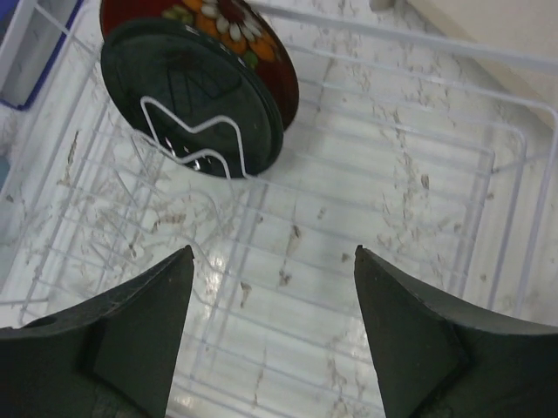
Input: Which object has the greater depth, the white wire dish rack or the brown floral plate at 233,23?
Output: The white wire dish rack.
